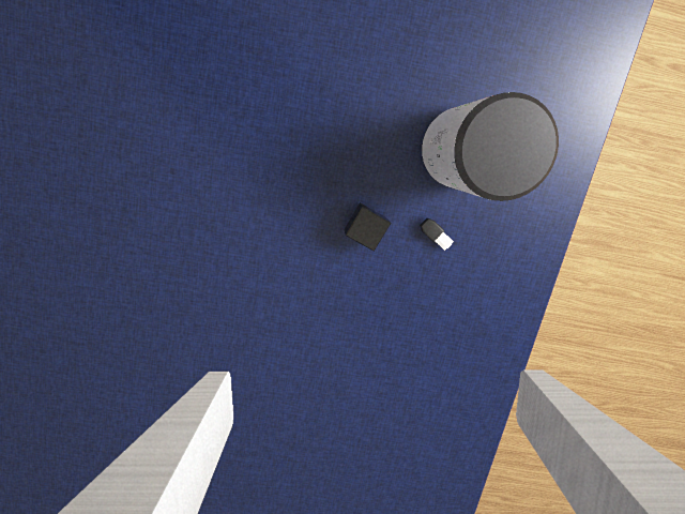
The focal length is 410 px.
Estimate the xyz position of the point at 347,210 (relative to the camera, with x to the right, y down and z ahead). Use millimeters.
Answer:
(5, -46, 403)

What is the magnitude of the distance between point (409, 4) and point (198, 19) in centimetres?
18.3

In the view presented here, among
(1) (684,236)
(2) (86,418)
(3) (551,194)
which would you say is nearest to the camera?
(3) (551,194)

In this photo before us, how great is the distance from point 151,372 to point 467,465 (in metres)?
0.38

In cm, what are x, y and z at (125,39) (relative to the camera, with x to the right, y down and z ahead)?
(-18.8, -18.9, 35.7)

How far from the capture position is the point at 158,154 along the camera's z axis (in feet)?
1.25

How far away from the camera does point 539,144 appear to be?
285 mm

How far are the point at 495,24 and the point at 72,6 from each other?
365mm

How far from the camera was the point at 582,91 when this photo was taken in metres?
0.38

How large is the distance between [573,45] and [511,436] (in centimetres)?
136.0

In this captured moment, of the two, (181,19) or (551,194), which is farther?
(551,194)

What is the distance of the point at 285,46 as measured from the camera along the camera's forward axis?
0.36 metres

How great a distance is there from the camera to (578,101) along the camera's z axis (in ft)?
1.26

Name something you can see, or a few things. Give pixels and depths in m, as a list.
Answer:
- can (492, 146): 0.285 m
- plug (436, 233): 0.400 m
- block (366, 227): 0.376 m

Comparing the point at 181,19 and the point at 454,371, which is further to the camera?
the point at 454,371

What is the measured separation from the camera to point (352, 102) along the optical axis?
1.238 feet

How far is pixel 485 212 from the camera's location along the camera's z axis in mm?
409

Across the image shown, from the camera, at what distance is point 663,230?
4.059ft
